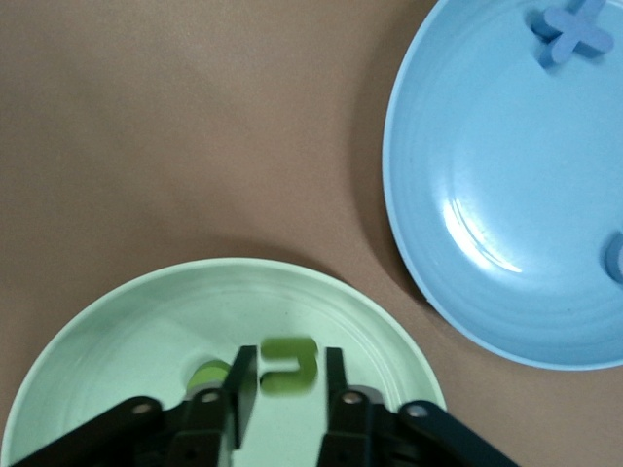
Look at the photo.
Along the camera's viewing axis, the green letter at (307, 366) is 14.0 cm out.
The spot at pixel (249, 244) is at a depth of 18.4 cm.
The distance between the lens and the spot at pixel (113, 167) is 17.4 cm.
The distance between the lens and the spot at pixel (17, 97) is 16.6 cm.
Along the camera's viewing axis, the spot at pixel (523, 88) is 18.0 cm out.
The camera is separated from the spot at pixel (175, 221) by 17.9 cm.
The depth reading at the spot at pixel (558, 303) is 18.9 cm.
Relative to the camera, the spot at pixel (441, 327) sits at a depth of 19.8 cm.
